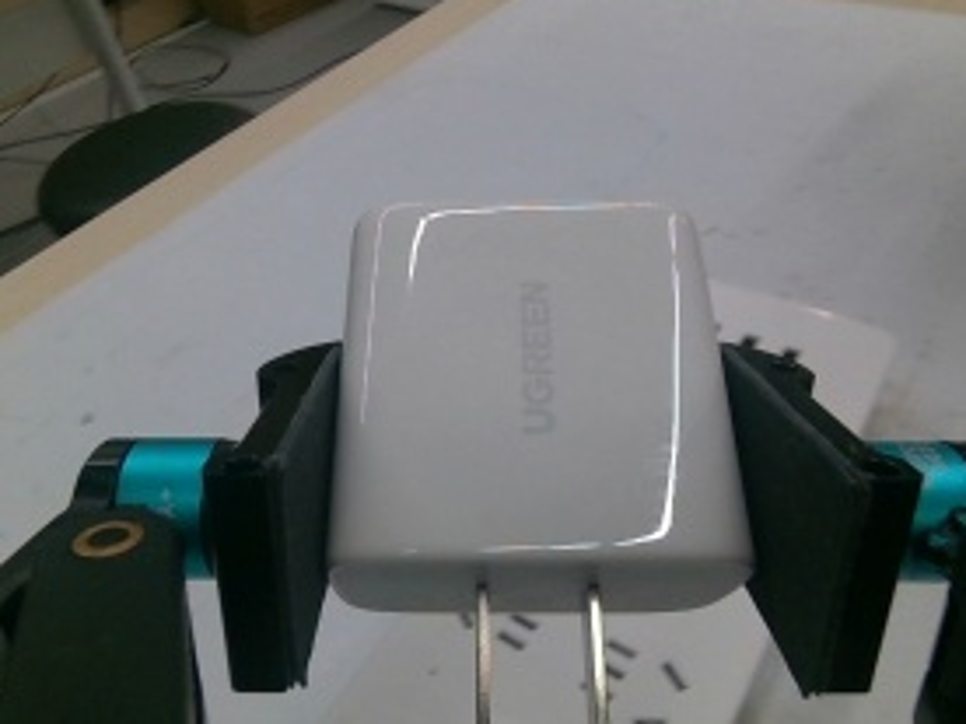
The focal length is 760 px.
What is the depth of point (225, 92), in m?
2.128
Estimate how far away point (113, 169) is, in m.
0.965
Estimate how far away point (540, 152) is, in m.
0.422
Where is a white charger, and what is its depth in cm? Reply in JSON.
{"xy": [537, 491], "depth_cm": 7.7}
